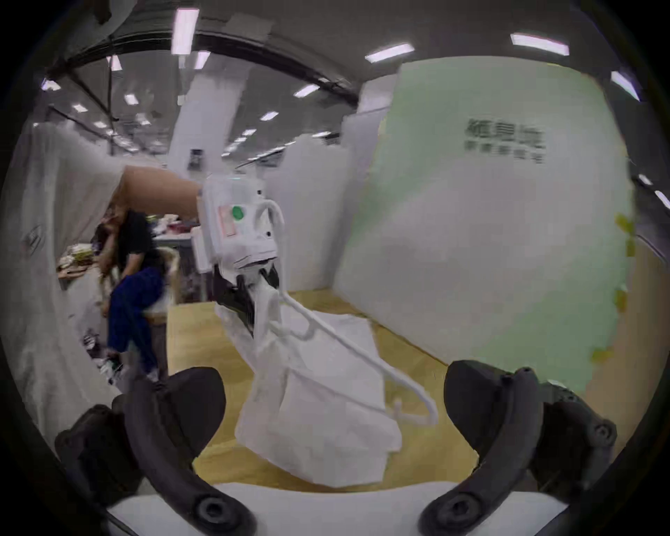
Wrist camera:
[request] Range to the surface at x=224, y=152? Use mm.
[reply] Around 2893 millimetres.
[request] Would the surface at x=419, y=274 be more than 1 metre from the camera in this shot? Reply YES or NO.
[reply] NO
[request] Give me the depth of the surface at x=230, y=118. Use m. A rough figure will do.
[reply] It's 2.59 metres away.
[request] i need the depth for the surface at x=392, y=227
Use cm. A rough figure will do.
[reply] Roughly 75 centimetres.
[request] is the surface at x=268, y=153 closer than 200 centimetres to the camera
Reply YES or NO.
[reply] NO
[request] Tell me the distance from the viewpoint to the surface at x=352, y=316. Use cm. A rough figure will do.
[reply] Close to 79 centimetres.
